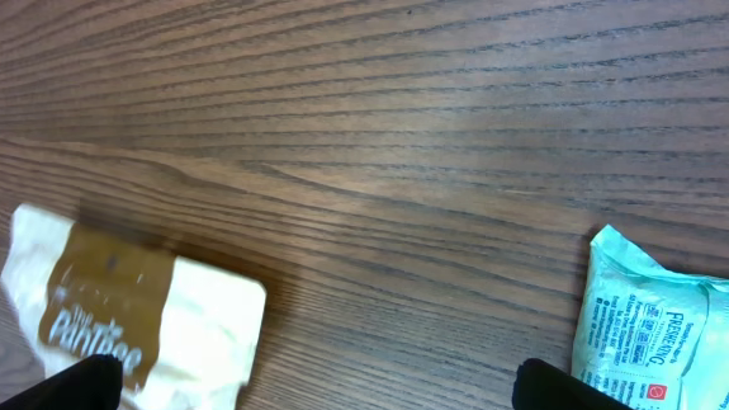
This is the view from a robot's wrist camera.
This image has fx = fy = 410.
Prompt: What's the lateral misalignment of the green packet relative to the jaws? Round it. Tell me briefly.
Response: 4 inches to the right, approximately.

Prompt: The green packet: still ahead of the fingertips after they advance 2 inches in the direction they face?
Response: No.

